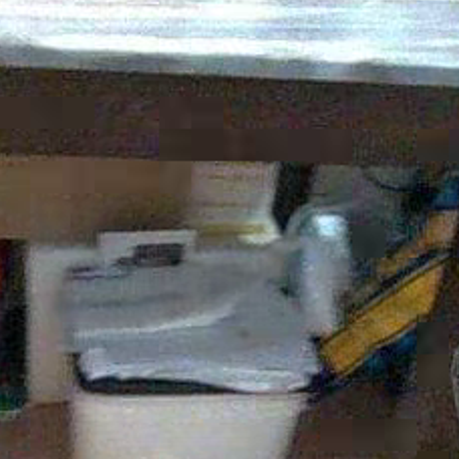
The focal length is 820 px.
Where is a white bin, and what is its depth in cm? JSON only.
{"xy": [143, 445], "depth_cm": 108.1}
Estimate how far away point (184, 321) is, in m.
1.054
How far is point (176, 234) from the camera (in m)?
1.100
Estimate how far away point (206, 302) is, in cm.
109.1
